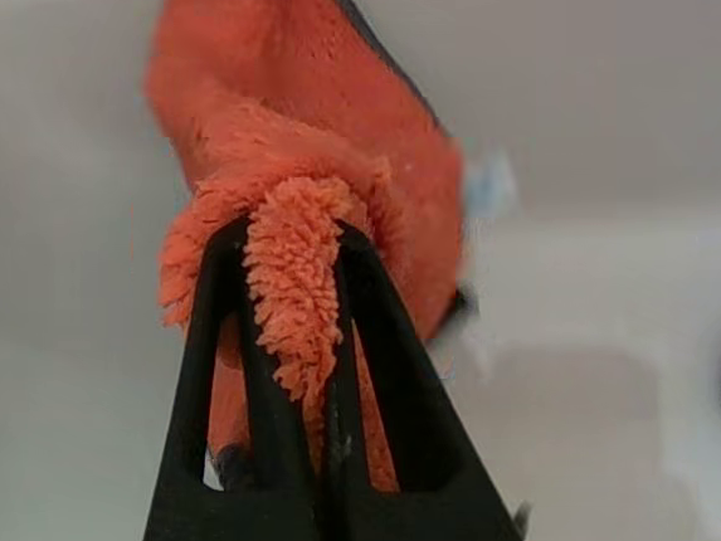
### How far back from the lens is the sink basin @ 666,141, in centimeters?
30.3 cm

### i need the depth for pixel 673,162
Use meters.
0.305 m

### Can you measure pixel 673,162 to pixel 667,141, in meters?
0.008 m

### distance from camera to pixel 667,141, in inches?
11.9 in

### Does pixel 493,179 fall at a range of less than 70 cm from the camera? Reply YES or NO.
YES

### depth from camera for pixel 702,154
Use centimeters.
30.4 cm

